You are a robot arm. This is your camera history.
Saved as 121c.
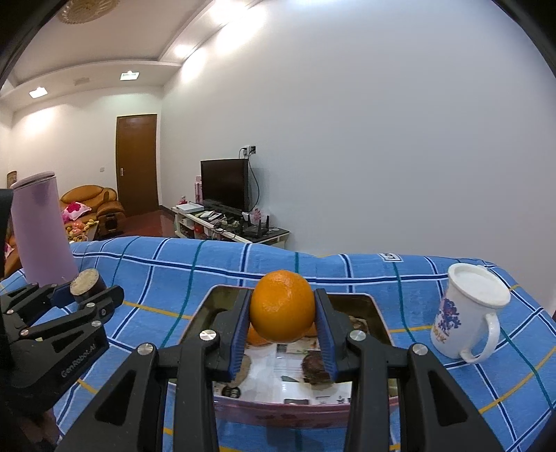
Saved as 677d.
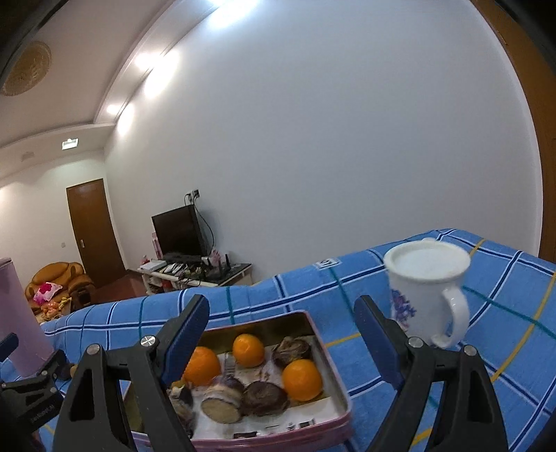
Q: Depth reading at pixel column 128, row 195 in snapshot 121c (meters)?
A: 3.34
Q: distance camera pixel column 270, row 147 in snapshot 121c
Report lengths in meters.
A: 1.57
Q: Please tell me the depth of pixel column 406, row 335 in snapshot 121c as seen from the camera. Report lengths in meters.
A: 0.23
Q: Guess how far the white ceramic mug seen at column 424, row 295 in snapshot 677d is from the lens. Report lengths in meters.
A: 0.16
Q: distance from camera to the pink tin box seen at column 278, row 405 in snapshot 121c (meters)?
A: 0.12
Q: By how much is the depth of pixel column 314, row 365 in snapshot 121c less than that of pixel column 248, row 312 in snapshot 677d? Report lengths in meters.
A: 0.10
